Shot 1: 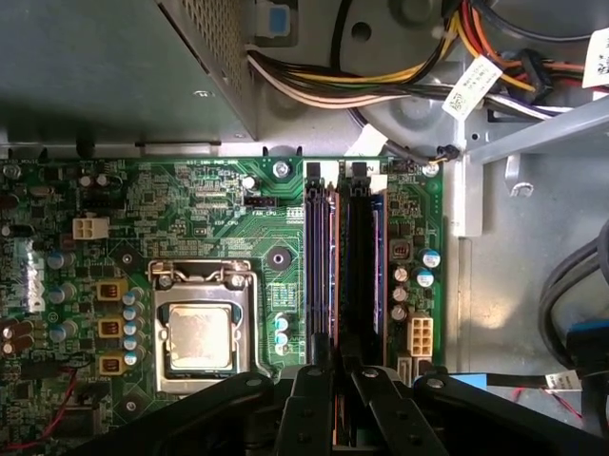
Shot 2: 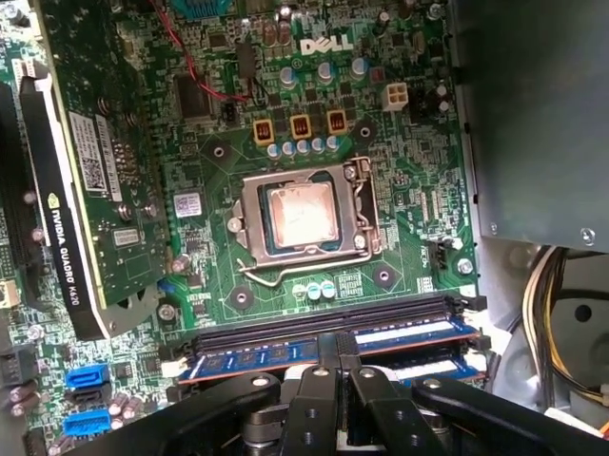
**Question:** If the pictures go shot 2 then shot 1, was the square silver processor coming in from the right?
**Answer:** Yes.

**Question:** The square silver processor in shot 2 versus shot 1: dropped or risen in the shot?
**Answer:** Risen.

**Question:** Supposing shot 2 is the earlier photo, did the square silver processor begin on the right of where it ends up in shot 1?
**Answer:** Yes.

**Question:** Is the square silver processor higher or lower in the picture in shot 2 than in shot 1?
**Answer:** Higher.

